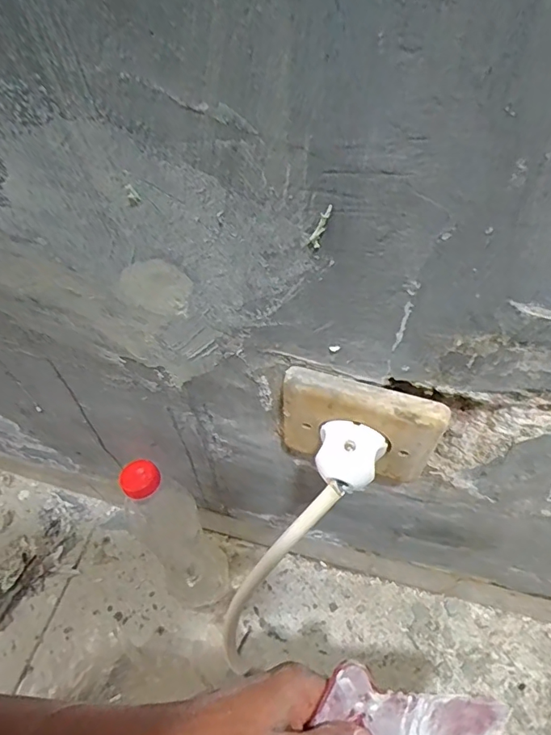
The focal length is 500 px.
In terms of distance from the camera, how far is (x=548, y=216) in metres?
0.142

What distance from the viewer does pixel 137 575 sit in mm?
564

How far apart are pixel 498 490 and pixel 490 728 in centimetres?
18.3

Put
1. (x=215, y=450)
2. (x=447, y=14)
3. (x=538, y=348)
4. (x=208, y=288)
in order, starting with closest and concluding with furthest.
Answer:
(x=447, y=14) < (x=538, y=348) < (x=208, y=288) < (x=215, y=450)

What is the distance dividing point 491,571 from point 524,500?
166 mm

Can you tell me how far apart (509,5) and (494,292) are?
8.7cm

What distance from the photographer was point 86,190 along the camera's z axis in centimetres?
18.6

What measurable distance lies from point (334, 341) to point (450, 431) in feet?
0.299

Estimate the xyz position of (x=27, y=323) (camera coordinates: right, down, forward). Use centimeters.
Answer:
(-14.4, -2.6, 28.8)

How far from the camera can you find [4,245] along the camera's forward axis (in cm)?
23.2

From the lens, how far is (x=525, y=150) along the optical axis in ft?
0.422

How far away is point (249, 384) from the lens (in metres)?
0.275

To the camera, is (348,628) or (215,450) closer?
(215,450)

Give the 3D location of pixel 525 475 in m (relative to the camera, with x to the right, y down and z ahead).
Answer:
(0.134, 0.058, 0.266)

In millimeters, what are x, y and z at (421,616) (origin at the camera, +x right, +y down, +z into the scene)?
(157, 269, 535)

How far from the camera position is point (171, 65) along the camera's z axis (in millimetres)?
134

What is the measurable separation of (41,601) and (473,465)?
1.640ft

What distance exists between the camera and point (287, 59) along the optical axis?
126 millimetres

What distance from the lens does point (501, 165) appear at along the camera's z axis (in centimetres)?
13.4

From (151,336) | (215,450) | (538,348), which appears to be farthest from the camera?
(215,450)

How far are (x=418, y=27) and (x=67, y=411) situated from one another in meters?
0.354

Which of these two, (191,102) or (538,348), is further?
(538,348)
